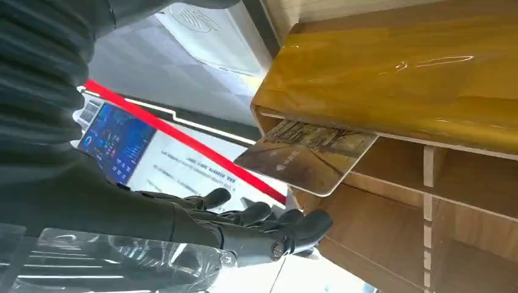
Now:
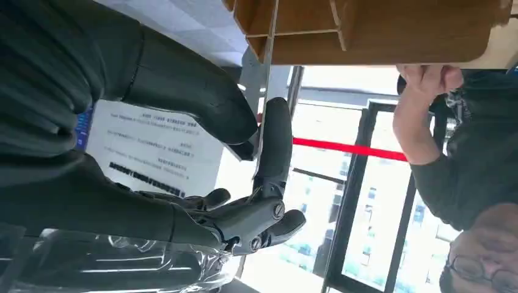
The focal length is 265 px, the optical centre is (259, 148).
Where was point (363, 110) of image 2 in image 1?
hidden
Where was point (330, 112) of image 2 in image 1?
hidden
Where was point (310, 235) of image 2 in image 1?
out of view
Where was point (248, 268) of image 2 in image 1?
out of view
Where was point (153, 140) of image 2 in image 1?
[191, 184]
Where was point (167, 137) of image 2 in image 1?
[205, 185]
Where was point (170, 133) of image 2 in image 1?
[208, 182]
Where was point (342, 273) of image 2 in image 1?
out of view
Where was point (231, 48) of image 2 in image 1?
hidden
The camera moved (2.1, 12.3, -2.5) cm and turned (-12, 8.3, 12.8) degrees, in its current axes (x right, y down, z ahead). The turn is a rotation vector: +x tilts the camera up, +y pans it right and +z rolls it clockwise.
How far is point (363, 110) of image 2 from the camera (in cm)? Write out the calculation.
Match in image 1: hidden, so can't triangulate
Depth ≈ 334.7 cm
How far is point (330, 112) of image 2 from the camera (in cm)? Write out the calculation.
Match in image 1: hidden, so can't triangulate
Depth ≈ 359.6 cm
